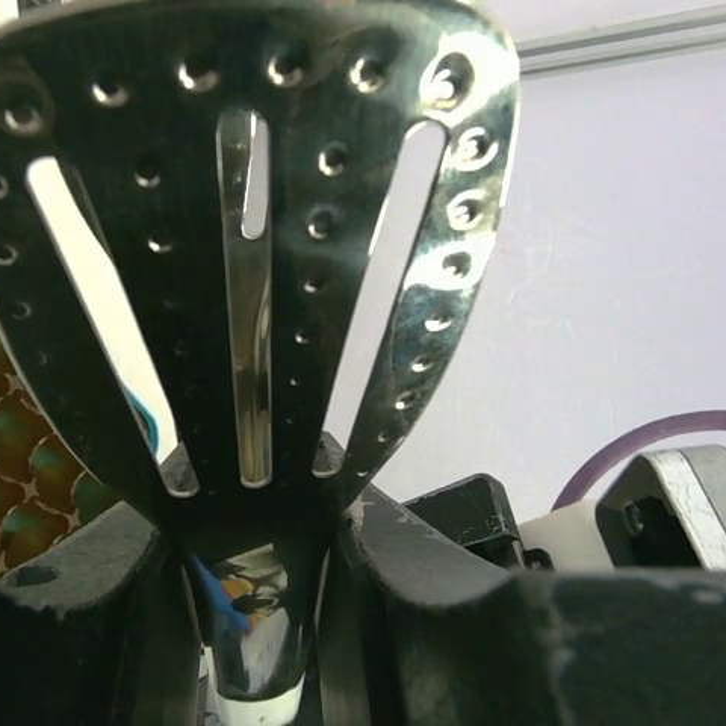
The slotted steel spatula near (x=244, y=227) appears at a camera distance of 67mm.
